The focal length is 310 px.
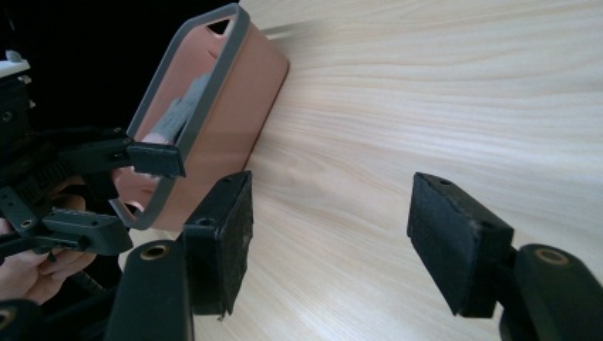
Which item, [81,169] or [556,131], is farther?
[81,169]

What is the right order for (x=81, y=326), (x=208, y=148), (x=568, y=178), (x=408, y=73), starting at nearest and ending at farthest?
(x=81, y=326) → (x=568, y=178) → (x=408, y=73) → (x=208, y=148)

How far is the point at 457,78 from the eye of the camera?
0.751ft

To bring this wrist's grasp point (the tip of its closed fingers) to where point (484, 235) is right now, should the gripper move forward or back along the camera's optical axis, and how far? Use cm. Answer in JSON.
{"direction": "back", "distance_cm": 4.6}

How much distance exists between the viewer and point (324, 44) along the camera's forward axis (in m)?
0.35

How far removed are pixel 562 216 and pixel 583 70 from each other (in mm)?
88

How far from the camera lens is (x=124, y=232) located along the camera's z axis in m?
0.17

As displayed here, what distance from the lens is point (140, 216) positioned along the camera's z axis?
304mm

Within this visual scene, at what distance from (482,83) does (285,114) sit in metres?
0.20

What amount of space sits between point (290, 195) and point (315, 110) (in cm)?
9.4

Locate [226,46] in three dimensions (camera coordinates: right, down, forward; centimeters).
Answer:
(-7.6, -12.7, 31.4)

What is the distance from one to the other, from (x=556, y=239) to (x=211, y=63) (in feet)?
1.57

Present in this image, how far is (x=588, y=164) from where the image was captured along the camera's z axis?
0.531 ft

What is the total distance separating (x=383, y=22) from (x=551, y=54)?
15.3 centimetres

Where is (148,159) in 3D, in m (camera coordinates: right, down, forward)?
(-0.112, -0.008, 0.226)

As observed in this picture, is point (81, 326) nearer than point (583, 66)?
Yes

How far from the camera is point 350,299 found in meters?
0.23

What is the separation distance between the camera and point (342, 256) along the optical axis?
24.2cm

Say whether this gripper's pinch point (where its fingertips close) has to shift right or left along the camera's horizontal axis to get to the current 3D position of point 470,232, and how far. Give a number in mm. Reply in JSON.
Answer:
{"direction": "right", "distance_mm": 29}

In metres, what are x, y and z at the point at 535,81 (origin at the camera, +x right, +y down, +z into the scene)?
(0.147, -0.056, 0.192)

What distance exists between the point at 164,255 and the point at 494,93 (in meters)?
0.23

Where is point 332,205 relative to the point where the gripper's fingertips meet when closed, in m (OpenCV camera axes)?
(0.018, 0.023, 0.154)

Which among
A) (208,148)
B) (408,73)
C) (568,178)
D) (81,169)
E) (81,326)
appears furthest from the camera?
(208,148)

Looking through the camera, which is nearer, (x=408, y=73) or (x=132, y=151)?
(x=132, y=151)

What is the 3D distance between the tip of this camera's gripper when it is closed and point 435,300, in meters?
0.13

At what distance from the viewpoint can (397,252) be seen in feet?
0.70

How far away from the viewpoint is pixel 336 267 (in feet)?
0.79
